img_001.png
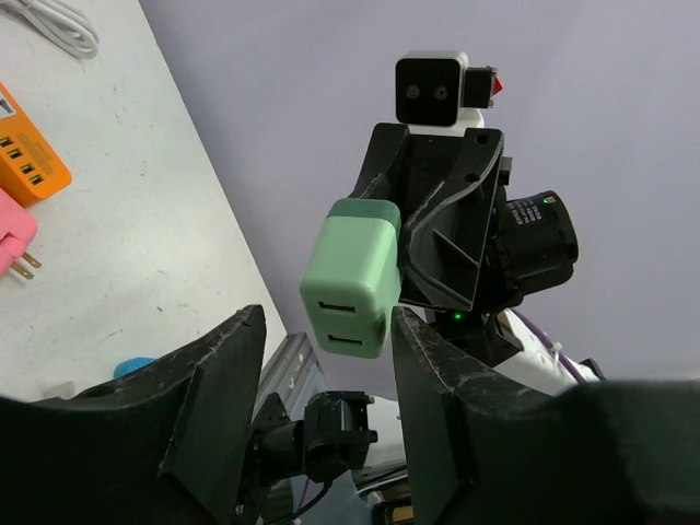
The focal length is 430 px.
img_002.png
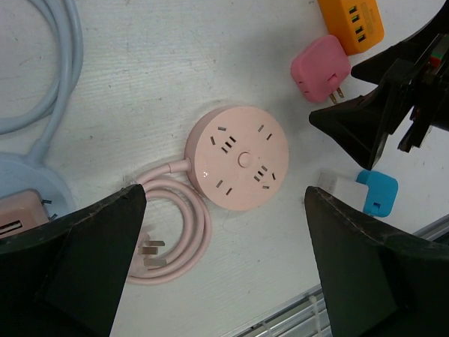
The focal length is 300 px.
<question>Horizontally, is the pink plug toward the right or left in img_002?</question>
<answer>Right</answer>
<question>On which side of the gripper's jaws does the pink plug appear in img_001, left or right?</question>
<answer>Left</answer>
